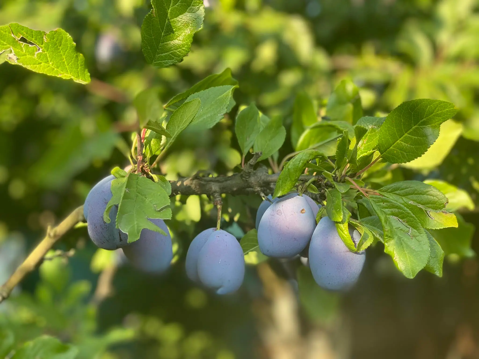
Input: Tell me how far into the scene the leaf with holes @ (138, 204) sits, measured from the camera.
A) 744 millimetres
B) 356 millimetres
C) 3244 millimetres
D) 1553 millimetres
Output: B
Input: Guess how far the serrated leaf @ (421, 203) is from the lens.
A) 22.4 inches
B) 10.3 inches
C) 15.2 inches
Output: C
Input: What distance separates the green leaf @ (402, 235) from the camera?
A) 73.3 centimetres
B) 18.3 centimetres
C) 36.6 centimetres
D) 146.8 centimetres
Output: C
